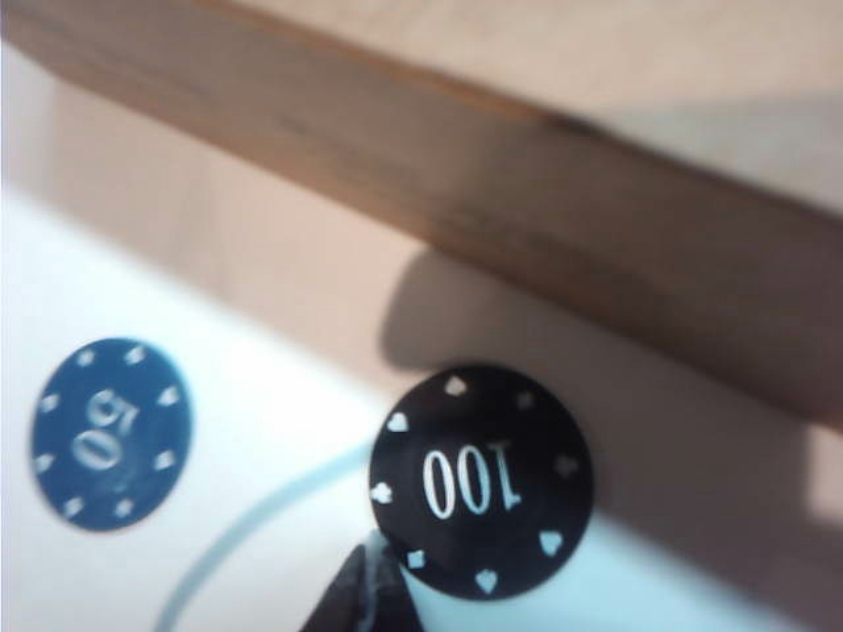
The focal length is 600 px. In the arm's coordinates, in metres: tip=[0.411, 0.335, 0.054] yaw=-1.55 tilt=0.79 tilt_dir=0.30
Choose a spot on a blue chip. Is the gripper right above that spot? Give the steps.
Blue chip: at (112, 414)
Going straight down, the gripper lands at: (393, 537)
Error right in the image ≈ -0.062 m
Error up in the image ≈ 0.020 m
Image right, in the arm's axes = (cos(yaw), sin(yaw)) = (cos(-1.55), sin(-1.55)) = (0.021, -1.000)
Image up, in the arm's axes = (-sin(yaw), cos(yaw)) = (1.000, 0.021)
Move = error right × image right + error up × image up = -0.062 × (0.021, -1.000) + 0.020 × (1.000, 0.021) = (0.019, 0.062) m
New position = tip + move = (0.411, 0.335) + (0.019, 0.062) = (0.430, 0.397) m
Distance to move = √(0.019² + 0.062²) = 0.065 m
Lined up (within 0.02 m)? 0.065 ≥ 0.02, so no
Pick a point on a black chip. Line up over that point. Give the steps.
Black chip: at (481, 479)
Going straight down, the gripper lands at: (393, 537)
Error right in the image ≈ 0.015 m
Error up in the image ≈ 0.011 m
Image right, in the arm's axes = (cos(yaw), sin(yaw)) = (cos(-1.55), sin(-1.55)) = (0.021, -1.000)
Image up, in the arm's axes = (-sin(yaw), cos(yaw)) = (1.000, 0.021)
Move = error right × image right + error up × image up = 0.015 × (0.021, -1.000) + 0.011 × (1.000, 0.021) = (0.011, -0.015) m
New position = tip + move = (0.411, 0.335) + (0.011, -0.015) = (0.422, 0.320) m
Distance to move = √(0.011² + (-0.015)²) = 0.019 m
Lined up before moving (within 0.02 m)? 0.019 < 0.02, so yes
